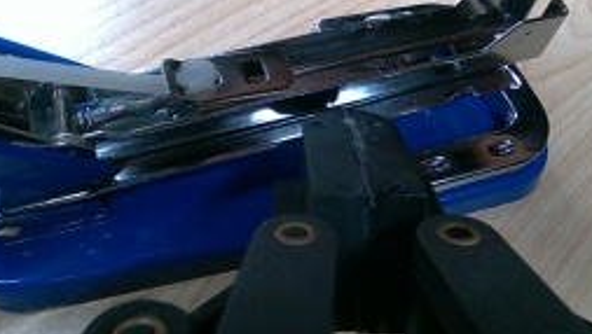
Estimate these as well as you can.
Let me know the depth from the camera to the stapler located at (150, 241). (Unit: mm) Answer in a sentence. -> From the viewpoint of this photo, the stapler located at (150, 241) is 101 millimetres away.
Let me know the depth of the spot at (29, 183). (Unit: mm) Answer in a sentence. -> From the viewpoint of this photo, the spot at (29, 183) is 92 millimetres away.
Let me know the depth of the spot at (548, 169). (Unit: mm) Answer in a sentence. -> From the viewpoint of this photo, the spot at (548, 169) is 133 millimetres away.
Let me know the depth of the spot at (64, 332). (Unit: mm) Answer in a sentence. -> From the viewpoint of this photo, the spot at (64, 332) is 100 millimetres away.
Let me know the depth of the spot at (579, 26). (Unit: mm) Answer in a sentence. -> From the viewpoint of this photo, the spot at (579, 26) is 165 millimetres away.
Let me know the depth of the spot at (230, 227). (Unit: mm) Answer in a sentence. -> From the viewpoint of this photo, the spot at (230, 227) is 104 millimetres away.
